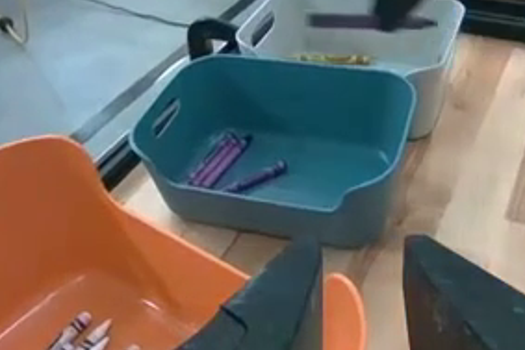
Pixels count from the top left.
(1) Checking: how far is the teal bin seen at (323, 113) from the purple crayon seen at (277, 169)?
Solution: Around 6.4 centimetres.
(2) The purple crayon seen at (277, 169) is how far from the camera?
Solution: Roughly 51.8 centimetres from the viewpoint.
